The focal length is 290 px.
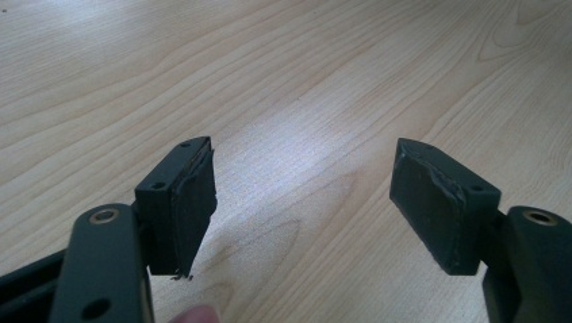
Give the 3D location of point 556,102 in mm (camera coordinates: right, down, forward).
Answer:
(181, -40, 195)

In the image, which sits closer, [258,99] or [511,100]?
[258,99]

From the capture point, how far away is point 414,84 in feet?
0.618

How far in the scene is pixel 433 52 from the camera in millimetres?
207

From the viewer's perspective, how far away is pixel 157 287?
11.5 cm

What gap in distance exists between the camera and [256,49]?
0.188m

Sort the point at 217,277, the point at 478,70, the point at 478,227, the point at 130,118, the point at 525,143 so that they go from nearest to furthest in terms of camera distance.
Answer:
the point at 478,227, the point at 217,277, the point at 130,118, the point at 525,143, the point at 478,70

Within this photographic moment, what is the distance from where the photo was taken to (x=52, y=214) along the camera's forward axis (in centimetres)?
12.4

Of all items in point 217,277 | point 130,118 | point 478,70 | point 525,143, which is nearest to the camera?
point 217,277

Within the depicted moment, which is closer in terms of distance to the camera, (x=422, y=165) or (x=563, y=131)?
(x=422, y=165)

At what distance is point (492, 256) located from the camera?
0.067 meters

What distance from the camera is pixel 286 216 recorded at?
136mm

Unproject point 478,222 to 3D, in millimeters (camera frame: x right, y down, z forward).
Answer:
(46, 15, 70)

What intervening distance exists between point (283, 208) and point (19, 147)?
127 millimetres

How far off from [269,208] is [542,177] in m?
0.154

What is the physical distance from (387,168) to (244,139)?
77mm

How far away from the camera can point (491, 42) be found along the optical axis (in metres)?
0.220

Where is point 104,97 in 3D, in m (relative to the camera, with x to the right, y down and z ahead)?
(-0.097, -0.034, 0.156)

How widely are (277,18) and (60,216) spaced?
17.4cm

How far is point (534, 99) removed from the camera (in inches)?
7.64

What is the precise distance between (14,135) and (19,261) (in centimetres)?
6.3

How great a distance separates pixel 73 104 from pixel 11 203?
5.5 centimetres

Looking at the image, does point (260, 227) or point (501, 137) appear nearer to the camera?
point (260, 227)
